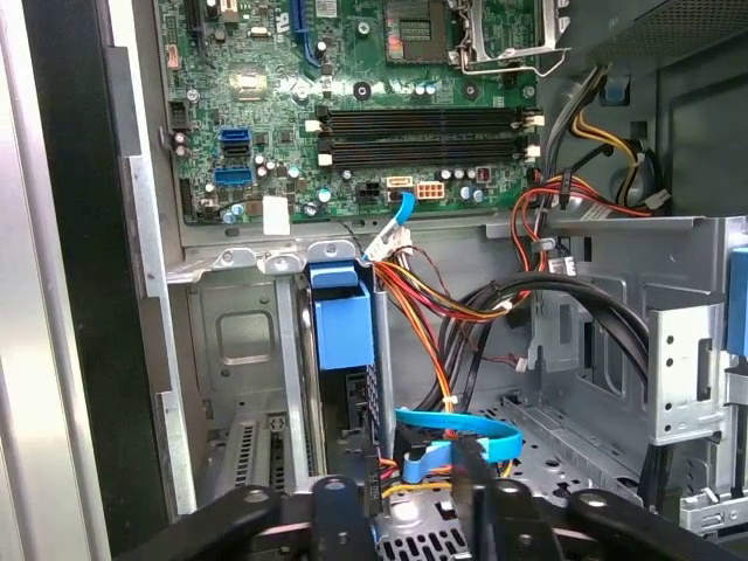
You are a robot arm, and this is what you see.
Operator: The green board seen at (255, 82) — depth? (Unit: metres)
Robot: 0.290 m
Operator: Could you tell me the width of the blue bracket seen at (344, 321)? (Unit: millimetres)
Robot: 21 mm
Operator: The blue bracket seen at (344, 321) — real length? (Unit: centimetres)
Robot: 4.0 cm
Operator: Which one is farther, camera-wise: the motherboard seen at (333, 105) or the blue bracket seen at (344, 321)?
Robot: The motherboard
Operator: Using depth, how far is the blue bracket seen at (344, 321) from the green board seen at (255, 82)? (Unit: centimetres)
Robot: 19.4 cm
